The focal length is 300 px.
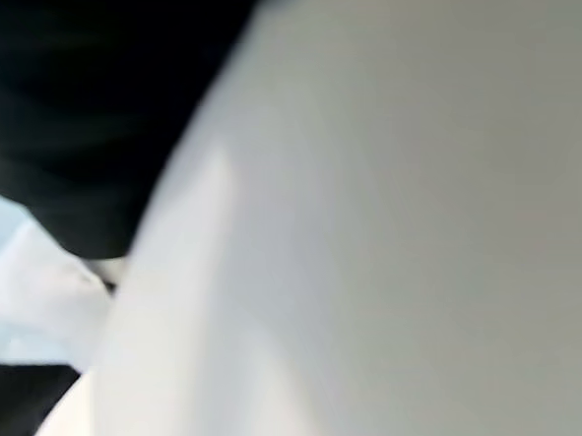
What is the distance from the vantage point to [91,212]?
117 millimetres

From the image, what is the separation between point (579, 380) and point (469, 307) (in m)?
0.03

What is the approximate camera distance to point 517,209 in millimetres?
84

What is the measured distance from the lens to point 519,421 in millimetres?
77

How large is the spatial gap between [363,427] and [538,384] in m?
0.05

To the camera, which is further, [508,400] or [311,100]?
[311,100]

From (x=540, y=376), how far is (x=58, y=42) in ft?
0.53

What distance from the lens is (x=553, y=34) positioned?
83 mm

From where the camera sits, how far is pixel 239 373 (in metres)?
0.10

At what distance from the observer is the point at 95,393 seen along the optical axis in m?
0.12

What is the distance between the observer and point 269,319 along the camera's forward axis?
0.10 meters

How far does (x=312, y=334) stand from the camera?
94mm

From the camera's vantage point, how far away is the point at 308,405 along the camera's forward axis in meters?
0.09

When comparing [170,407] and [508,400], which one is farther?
[170,407]

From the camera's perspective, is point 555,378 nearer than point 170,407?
Yes

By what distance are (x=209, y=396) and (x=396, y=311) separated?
67mm

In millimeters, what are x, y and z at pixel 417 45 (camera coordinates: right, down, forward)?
(39, -53, 95)

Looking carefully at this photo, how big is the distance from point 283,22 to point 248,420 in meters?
0.14

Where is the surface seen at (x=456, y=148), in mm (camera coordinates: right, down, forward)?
(49, -21, 89)

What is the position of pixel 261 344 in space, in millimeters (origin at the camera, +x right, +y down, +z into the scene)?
(-10, 42, 97)
